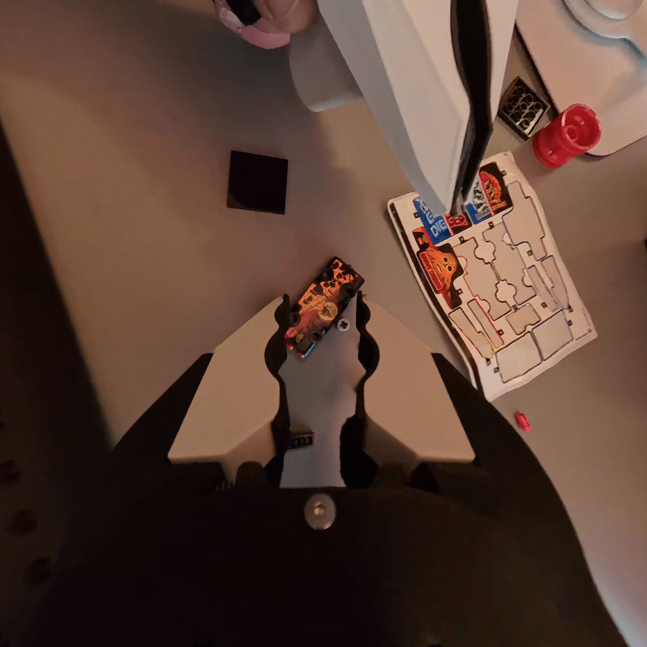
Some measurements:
Measured from the camera, the farther of the surface at <520, 1> and the surface at <63, 198> is the surface at <520, 1>.
Measured from the camera, the farther of the surface at <142, 380> and the surface at <439, 230> is the surface at <439, 230>.
The actual distance between the surface at <85, 67> and the small grey bush @ <344, 325> is close to 0.196 m.
From the viewpoint of this photo, the small grey bush @ <344, 325> is 0.163 m away.
